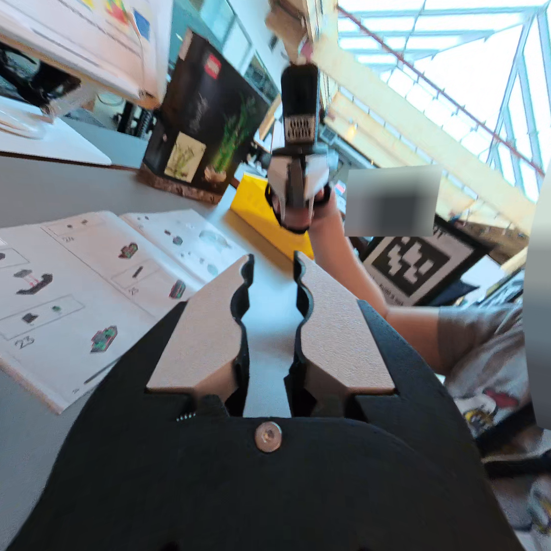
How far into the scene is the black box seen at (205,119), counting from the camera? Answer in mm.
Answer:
446 millimetres.
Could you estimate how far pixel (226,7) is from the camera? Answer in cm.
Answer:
Roughly 451.3 centimetres from the viewpoint.
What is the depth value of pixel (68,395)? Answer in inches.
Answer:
Approximately 6.3 inches.
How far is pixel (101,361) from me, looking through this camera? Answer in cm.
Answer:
The depth is 18.7 centimetres.
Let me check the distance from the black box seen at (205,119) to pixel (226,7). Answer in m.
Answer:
I'd say 6.441 metres.
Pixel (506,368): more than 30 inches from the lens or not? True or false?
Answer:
False
